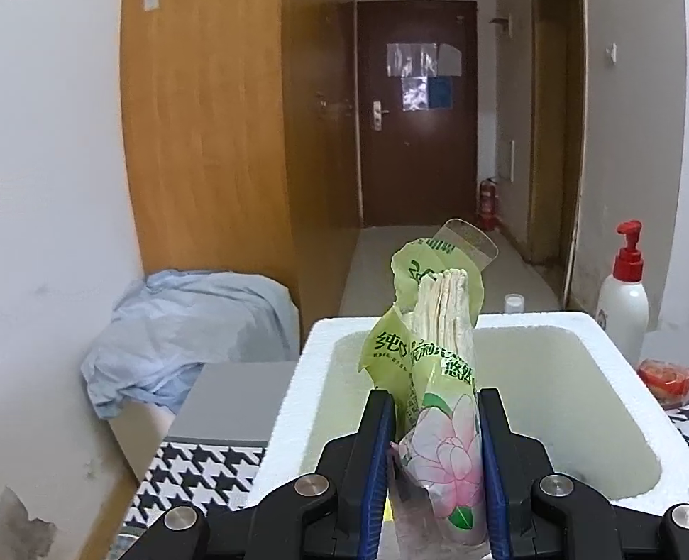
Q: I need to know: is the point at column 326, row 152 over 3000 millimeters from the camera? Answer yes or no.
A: No.
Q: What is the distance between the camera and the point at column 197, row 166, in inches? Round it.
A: 53
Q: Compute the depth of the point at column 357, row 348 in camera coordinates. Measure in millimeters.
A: 265
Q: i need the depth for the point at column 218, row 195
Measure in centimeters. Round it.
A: 137
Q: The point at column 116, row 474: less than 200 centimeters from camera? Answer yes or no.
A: Yes.
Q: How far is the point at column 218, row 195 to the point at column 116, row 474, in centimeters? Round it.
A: 96
